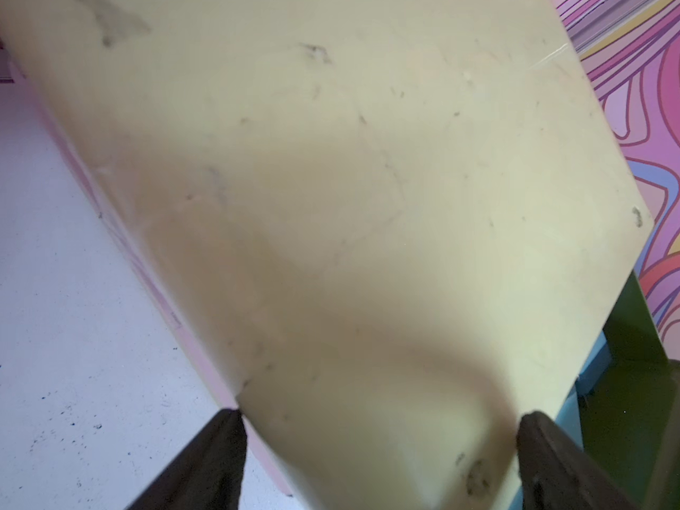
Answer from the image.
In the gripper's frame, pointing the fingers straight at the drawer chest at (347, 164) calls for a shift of 1.1 centimeters to the left and 6.0 centimeters up.
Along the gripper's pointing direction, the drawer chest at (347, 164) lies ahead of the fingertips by 2.8 centimeters.
